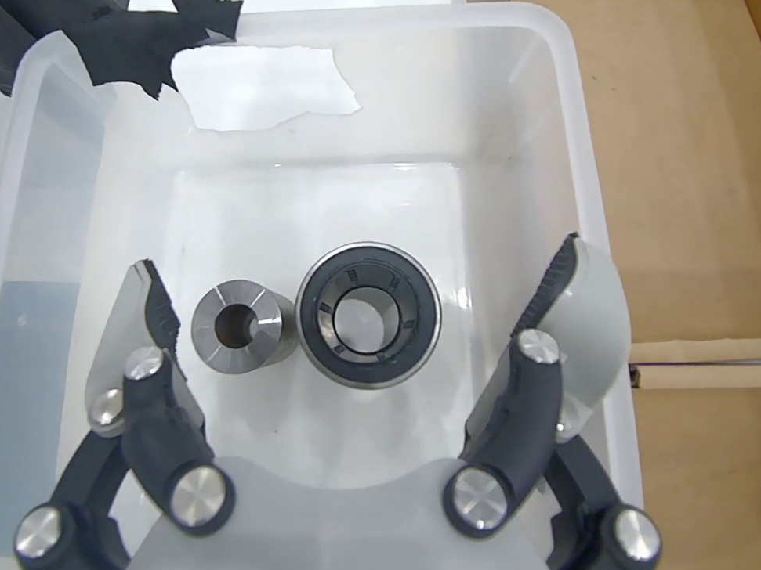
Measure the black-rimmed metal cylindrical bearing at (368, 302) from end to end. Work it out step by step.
Actual span ≈ 5.0 cm
Edge pixels: (368, 243), (368, 388)
Span in pixels = 388 - 243 = 145 px
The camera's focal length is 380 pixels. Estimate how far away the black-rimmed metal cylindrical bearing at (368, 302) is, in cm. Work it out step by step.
Depth = focal length * actual span / span in pixels = 380 * 5.0 / 145 = 13.1 cm
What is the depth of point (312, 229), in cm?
21.1
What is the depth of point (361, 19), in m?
0.127
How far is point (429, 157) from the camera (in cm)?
21.1
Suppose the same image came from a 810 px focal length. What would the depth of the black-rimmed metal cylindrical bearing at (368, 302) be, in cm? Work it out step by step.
Depth = focal length * actual span / span in pixels = 810 * 5.0 / 145 = 27.9 cm
